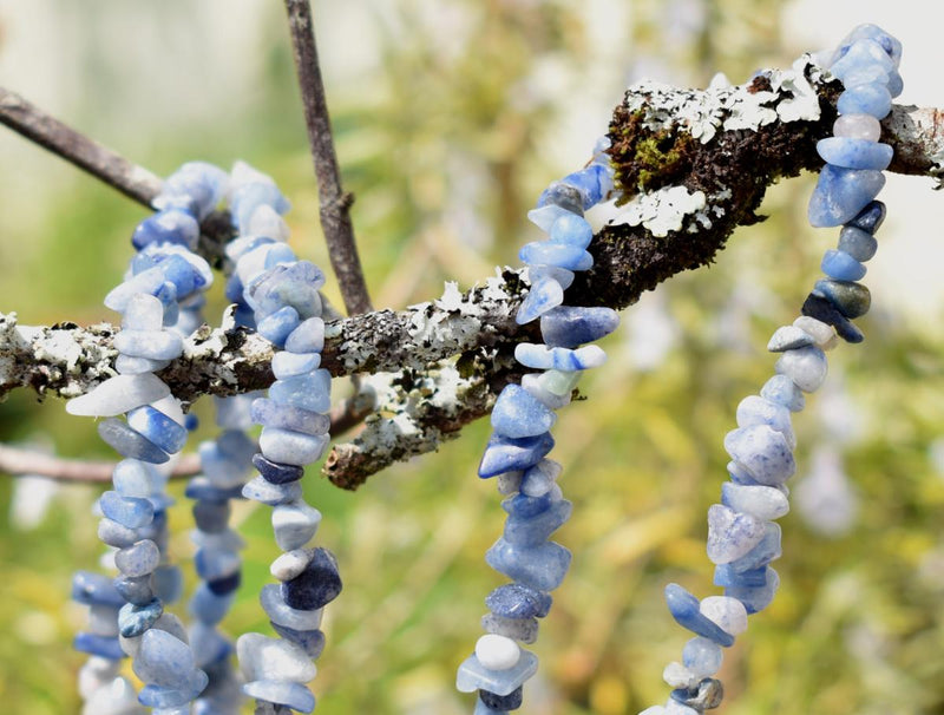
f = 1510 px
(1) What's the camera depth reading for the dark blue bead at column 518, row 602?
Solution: about 6.8 in
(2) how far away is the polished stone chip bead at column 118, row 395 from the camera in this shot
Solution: about 6.7 in
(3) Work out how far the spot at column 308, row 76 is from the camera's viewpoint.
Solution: about 7.7 in
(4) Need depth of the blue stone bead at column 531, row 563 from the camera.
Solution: about 6.8 in
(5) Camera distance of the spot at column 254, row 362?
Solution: about 6.8 in
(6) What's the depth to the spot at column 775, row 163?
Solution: about 6.9 in
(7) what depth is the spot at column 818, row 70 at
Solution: about 6.8 in
